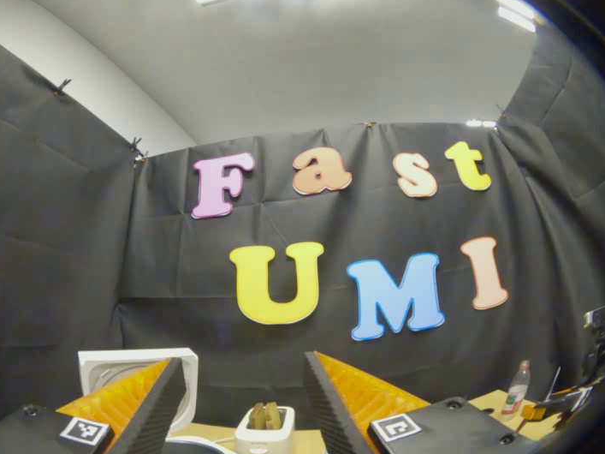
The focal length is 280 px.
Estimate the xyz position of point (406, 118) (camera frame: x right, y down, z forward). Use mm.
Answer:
(1230, -1353, 2727)

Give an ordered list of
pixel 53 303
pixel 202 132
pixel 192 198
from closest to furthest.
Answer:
pixel 53 303, pixel 192 198, pixel 202 132

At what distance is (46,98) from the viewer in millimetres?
665

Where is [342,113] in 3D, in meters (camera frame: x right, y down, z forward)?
(0.504, -1.407, 2.793)

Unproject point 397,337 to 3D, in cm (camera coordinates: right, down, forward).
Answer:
(35.2, 42.4, 85.0)

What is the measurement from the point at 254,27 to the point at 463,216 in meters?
2.20

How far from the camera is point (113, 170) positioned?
3.780 ft

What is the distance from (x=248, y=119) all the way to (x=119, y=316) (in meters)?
2.76

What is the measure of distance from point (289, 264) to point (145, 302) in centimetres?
65.7

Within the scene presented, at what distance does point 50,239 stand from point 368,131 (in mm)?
1467

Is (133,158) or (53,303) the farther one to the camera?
(133,158)

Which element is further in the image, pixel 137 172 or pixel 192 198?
pixel 137 172

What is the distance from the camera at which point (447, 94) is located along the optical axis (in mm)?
2231

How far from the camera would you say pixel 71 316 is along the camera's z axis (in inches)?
28.24

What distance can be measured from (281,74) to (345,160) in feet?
5.87

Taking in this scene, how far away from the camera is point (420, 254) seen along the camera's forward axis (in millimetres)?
955

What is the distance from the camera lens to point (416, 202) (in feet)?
3.40

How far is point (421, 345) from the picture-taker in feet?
2.70

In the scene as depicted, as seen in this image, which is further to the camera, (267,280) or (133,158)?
(133,158)

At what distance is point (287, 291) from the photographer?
962 mm

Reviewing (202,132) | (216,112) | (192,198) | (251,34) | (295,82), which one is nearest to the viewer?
(192,198)

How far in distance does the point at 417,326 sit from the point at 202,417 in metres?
0.90

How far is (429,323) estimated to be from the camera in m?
0.85
